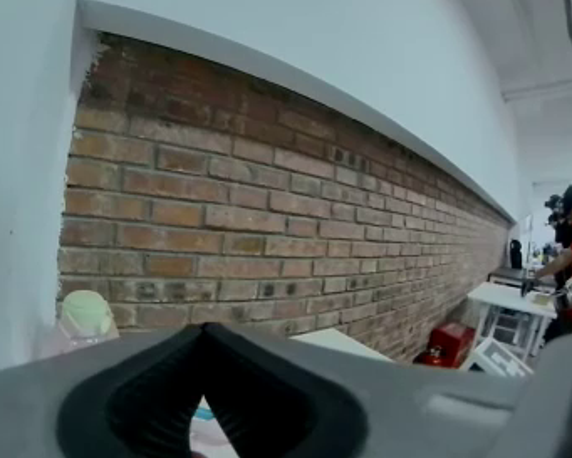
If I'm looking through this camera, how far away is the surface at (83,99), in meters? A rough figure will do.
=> About 0.34 m.
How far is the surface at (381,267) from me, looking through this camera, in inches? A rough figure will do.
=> It's about 41 in away.
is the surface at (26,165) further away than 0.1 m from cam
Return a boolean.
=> true
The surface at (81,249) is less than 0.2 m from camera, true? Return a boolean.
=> false
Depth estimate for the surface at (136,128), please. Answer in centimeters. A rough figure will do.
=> Looks like 42 cm.
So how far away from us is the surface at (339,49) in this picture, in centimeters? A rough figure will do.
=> Close to 56 cm.
